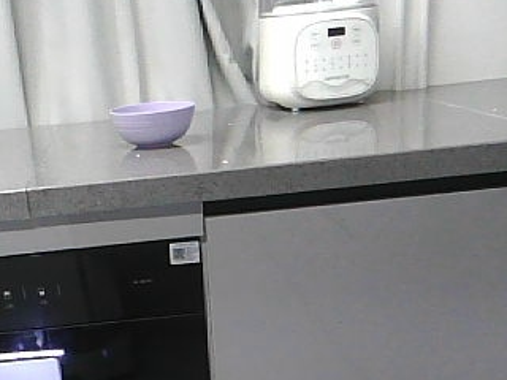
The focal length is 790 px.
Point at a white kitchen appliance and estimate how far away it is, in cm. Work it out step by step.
Position in the image: (317, 0)
Edge pixels: (260, 30), (377, 30)
Size in pixels = 377 - 260 = 117 px
Physical size ≈ 20.8 cm
Depth = focal length * physical size / size in pixels = 790 * 20.8 / 117 = 140.4 cm
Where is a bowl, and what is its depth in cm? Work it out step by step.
Position in the image: (148, 125)
Edge pixels: (114, 125), (189, 125)
Size in pixels = 189 - 114 = 75 px
Physical size ≈ 11.4 cm
Depth = focal length * physical size / size in pixels = 790 * 11.4 / 75 = 120.1 cm
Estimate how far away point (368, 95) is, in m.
1.437
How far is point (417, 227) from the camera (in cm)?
106.5
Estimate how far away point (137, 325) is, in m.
1.114
